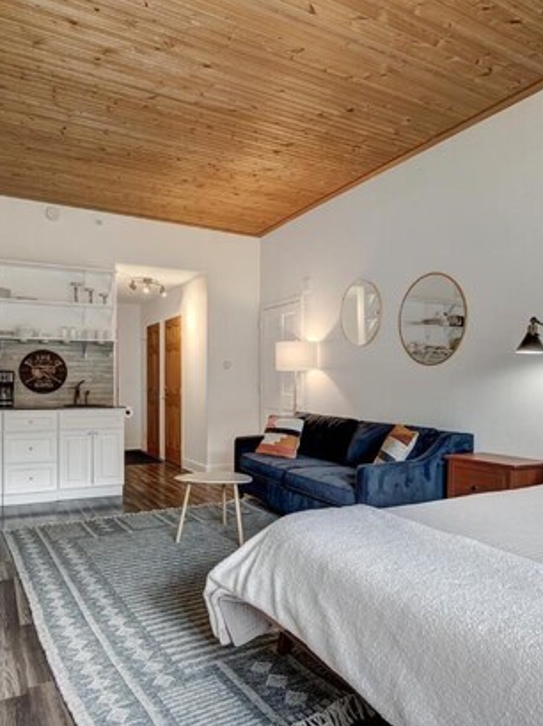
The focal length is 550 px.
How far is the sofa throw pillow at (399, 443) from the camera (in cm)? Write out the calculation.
Edges: (406, 426), (387, 462)
Real span ≈ 29.3 cm
Span in pixels = √((406 - 387)² + (462 - 426)²) = 41 px
Distance = focal length · real span / span in pixels = 550 · 29.3 / 41 = 393.0 cm
